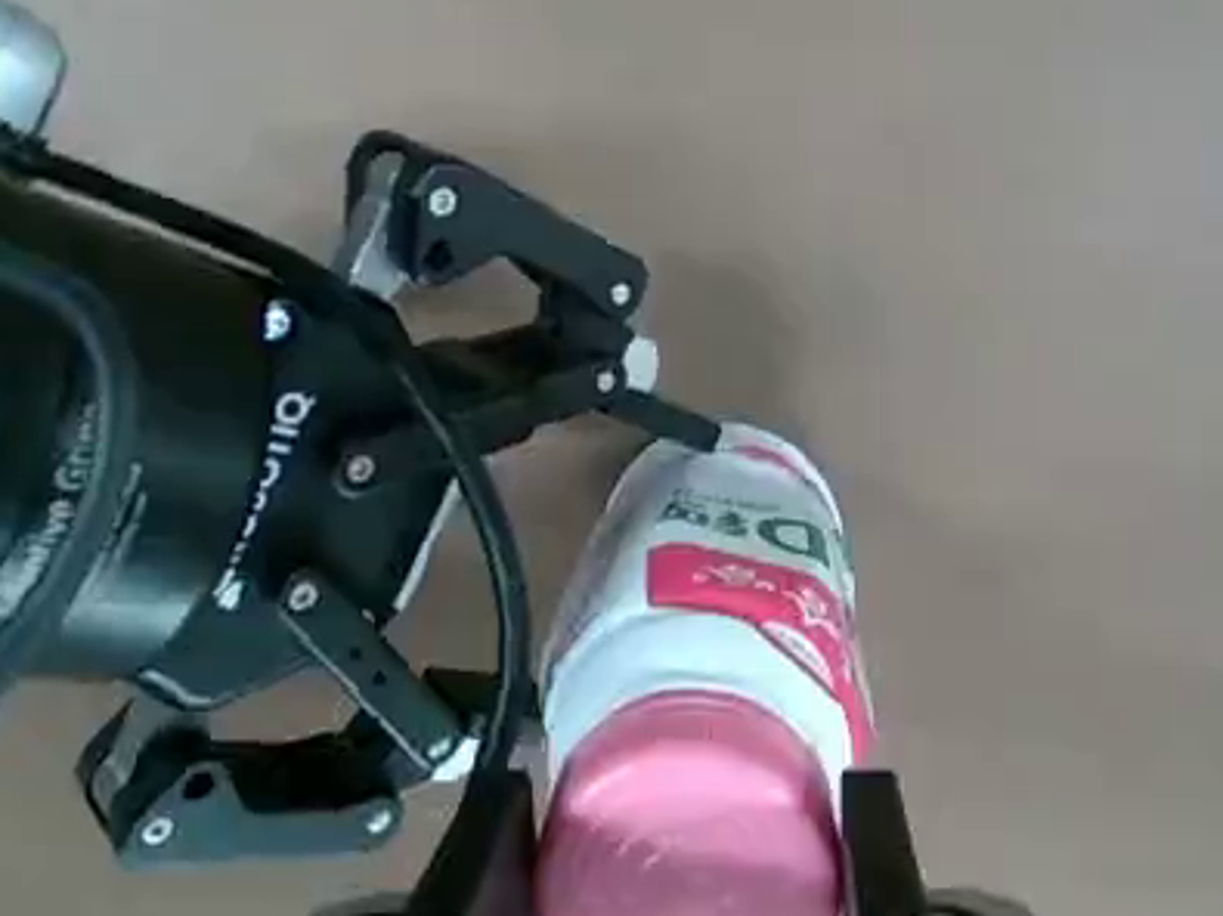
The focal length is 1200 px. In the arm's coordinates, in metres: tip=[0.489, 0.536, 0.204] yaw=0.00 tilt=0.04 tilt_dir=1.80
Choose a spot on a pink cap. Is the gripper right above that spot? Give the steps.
Pink cap: at (685, 858)
Spot straight below the gripper: (694, 818)
Gap right in the picture ≈ -0.001 m
Gap up in the picture ≈ -0.003 m
Picture right, in the arm's axes = (cos(yaw), sin(yaw)) = (cos(0.00), sin(0.00)) = (1.000, 0.000)
Picture up, in the arm's axes = (-sin(yaw), cos(yaw)) = (0.000, 1.000)
Move = gap right × picture right + gap up × picture up = -0.001 × (1.000, 0.000) + (-0.003) × (0.000, 1.000) = (-0.001, -0.003) m
Goal = tip + move = (0.489, 0.536) + (-0.001, -0.003) = (0.488, 0.533) m
Distance to move = √((-0.001)² + (-0.003)²) = 0.003 m
Lined up (within 0.02 m)? 0.003 < 0.02, so yes
